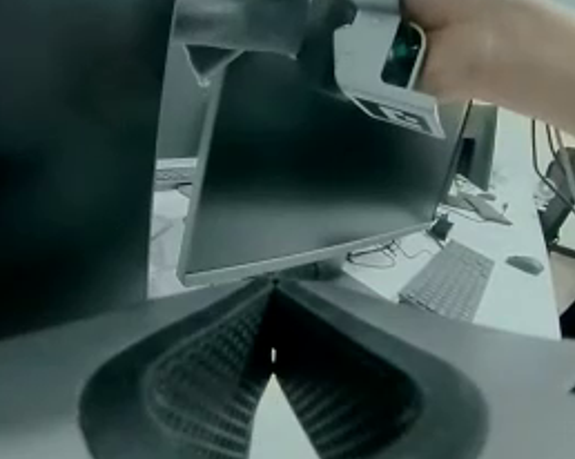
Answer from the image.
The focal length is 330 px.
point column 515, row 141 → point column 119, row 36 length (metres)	4.354
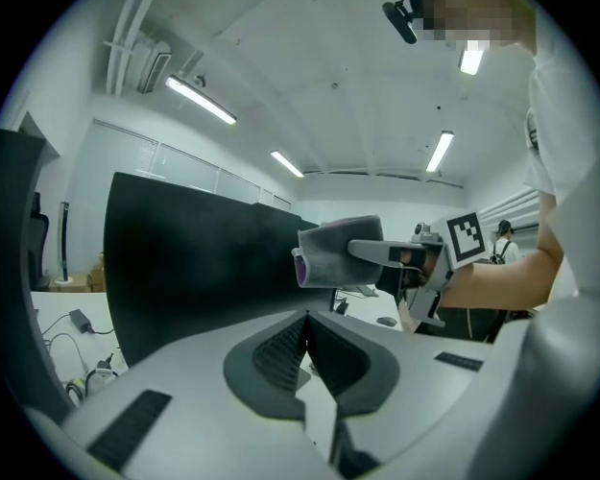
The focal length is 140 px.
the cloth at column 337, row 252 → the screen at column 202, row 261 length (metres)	0.202
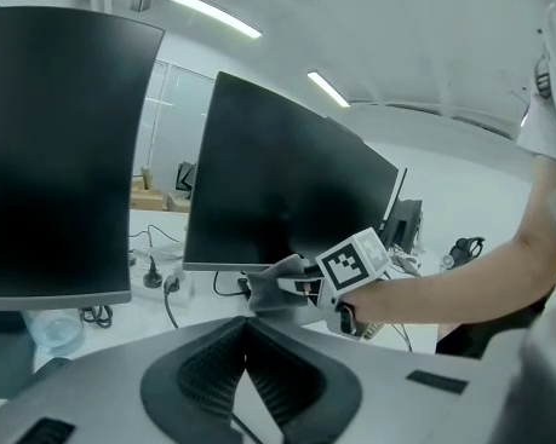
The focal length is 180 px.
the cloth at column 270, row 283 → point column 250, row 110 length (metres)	0.323
